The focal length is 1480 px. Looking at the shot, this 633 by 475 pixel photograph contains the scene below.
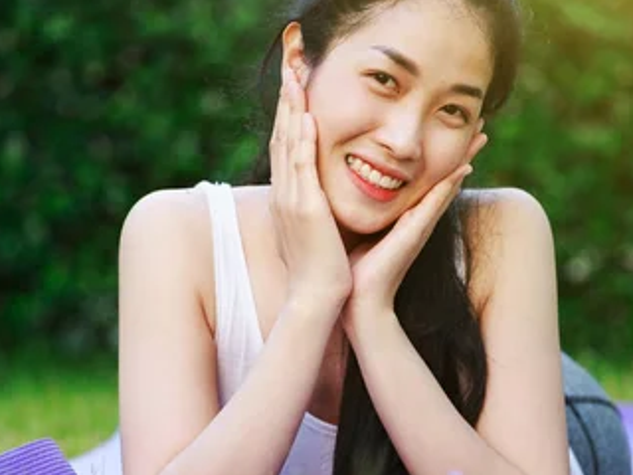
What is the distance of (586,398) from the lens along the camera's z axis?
14.1 feet

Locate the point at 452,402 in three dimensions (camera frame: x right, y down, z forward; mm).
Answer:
(299, 364, 3258)

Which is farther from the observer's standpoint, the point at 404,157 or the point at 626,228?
the point at 626,228

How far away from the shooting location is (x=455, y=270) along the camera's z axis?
11.2ft

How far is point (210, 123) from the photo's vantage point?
7406 millimetres

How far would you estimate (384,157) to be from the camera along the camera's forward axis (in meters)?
3.16

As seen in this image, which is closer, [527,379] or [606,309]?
[527,379]

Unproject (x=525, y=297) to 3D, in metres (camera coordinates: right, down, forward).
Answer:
(0.47, 0.14, 3.35)

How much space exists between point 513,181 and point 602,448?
3.36 m

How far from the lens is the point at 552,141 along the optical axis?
734 cm

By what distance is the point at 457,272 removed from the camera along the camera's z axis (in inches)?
134

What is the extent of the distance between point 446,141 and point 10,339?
15.7 ft

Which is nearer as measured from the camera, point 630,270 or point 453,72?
point 453,72

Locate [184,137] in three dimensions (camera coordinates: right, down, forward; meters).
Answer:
(-0.64, -0.49, 7.25)

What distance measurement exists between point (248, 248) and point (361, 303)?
42 centimetres

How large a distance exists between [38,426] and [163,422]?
2.44 meters

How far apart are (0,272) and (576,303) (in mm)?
2906

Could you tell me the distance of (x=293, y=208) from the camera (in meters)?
3.18

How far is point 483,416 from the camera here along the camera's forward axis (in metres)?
3.25

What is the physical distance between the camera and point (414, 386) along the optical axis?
9.94ft

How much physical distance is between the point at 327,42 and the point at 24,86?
428cm
